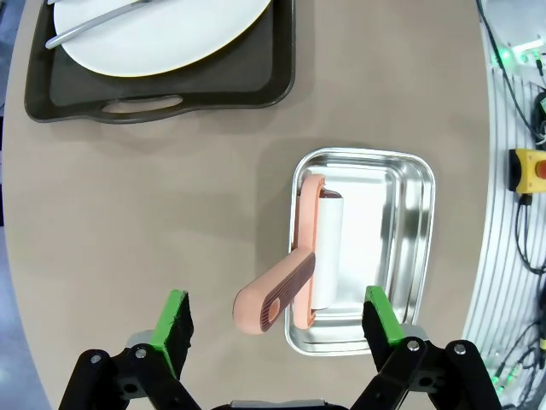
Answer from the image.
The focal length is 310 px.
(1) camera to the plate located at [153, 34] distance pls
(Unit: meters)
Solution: 0.249m
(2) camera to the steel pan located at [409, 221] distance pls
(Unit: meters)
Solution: 0.282m
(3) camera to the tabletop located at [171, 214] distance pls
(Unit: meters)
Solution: 0.294m
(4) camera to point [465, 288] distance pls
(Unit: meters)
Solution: 0.322m
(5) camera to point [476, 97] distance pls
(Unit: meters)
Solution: 0.291m
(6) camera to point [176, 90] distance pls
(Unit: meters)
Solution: 0.277m
